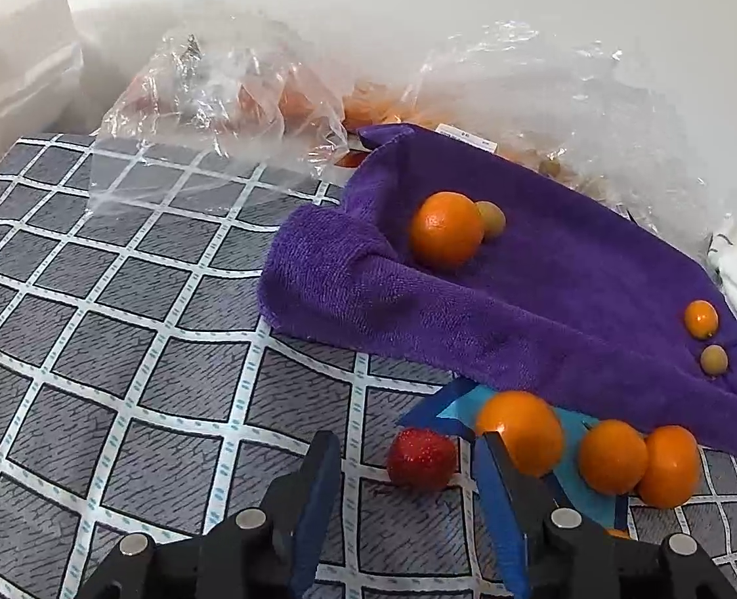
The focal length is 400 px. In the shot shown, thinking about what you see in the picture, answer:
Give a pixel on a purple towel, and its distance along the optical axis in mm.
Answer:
[546,290], 235 mm

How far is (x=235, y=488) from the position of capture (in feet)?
0.356

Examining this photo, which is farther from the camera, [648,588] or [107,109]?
[107,109]

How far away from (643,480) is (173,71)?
0.378 m

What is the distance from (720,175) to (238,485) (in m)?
0.538

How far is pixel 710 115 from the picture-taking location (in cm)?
34.9

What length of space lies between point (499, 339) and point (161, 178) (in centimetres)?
21.2

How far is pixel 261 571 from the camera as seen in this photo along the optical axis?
0.062 metres

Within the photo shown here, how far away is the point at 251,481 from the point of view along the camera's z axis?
0.111 metres

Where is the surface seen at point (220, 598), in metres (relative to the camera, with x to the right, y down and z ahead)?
(-0.027, 0.049, 0.050)

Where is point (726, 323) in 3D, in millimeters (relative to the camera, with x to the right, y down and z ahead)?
(312, 12, 250)

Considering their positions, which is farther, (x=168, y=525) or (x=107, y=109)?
(x=107, y=109)

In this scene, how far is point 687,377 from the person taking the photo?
157mm

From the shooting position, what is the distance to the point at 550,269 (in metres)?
0.256

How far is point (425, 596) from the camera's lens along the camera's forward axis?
97mm

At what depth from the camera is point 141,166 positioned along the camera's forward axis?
0.216m

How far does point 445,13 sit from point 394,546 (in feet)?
1.494

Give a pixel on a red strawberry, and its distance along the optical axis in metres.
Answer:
(421,458), 0.120 metres

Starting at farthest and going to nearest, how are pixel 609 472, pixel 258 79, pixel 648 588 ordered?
pixel 258 79
pixel 609 472
pixel 648 588
